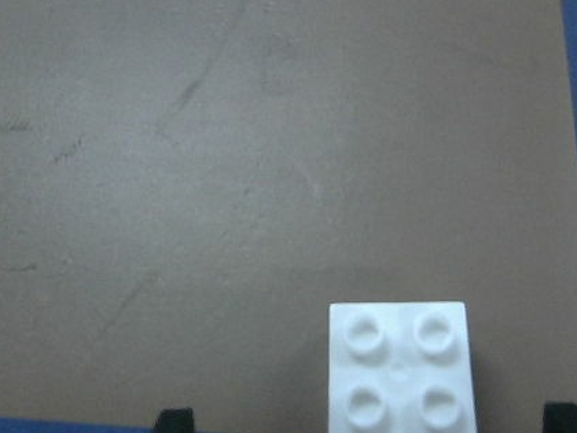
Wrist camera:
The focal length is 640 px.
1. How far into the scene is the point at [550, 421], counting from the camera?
approx. 14.1 centimeters
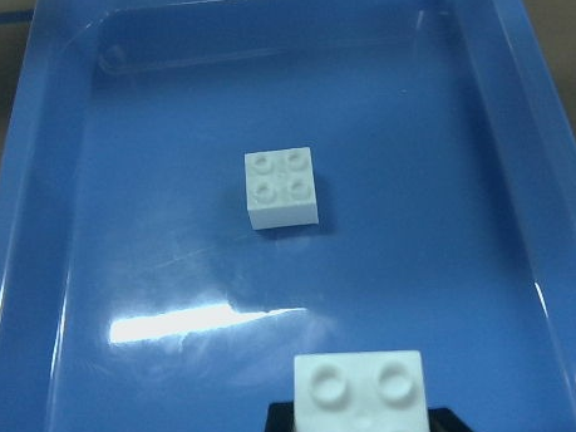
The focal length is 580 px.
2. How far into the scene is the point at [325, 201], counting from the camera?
approx. 28.7 centimeters
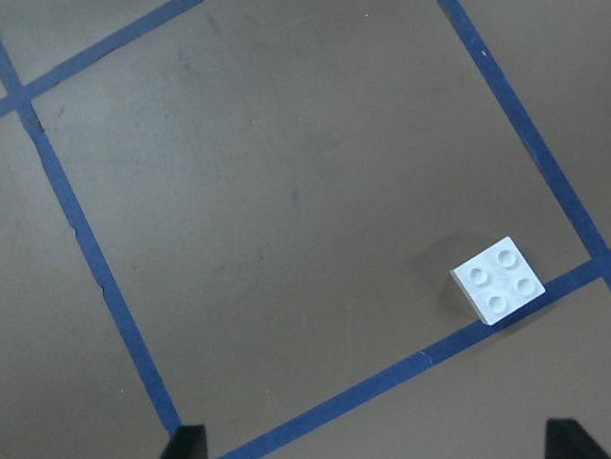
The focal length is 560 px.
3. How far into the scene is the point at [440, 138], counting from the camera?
approx. 29.6 centimeters
